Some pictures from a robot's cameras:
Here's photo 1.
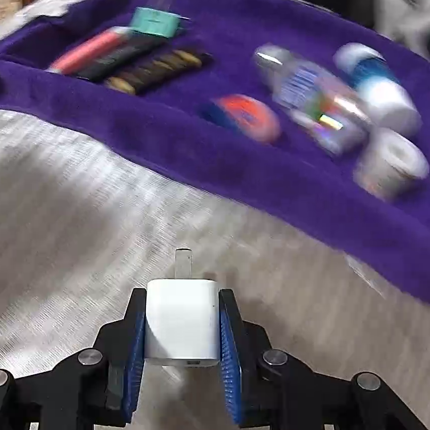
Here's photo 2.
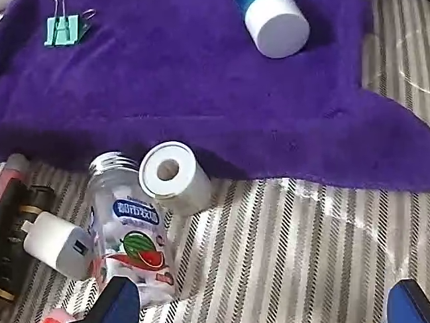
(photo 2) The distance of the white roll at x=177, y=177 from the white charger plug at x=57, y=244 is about 7 centimeters.
